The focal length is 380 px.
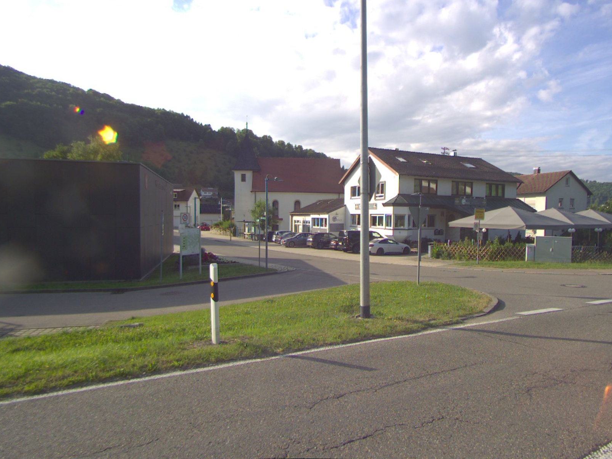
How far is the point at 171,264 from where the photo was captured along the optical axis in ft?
77.5

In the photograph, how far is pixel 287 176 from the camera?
226 feet

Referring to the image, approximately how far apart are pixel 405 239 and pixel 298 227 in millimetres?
20639

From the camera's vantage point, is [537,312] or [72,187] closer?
[537,312]

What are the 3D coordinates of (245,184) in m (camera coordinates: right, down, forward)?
(-11.19, -8.04, 69.59)

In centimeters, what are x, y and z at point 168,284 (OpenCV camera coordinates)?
(-594, 229, 1632)

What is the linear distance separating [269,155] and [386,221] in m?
40.8

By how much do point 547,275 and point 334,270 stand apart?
8956 millimetres

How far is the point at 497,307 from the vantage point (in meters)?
8.14

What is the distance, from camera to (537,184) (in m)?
48.2

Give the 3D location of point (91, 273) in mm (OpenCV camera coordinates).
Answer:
(-10528, 2095, 18475)

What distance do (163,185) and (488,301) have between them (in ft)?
81.8

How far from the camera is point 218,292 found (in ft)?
45.8

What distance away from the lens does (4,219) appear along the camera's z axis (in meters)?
17.5

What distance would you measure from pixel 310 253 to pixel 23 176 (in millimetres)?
19669

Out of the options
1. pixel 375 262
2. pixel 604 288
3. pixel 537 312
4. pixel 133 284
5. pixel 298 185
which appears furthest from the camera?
pixel 298 185

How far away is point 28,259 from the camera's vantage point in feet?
58.4

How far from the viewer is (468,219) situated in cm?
2793

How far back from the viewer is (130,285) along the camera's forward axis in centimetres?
1617

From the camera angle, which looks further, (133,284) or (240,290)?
(133,284)

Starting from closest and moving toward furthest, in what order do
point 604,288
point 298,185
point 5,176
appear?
point 604,288 < point 5,176 < point 298,185

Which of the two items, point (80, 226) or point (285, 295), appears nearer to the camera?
point (285, 295)

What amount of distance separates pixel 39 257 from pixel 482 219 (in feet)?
88.4
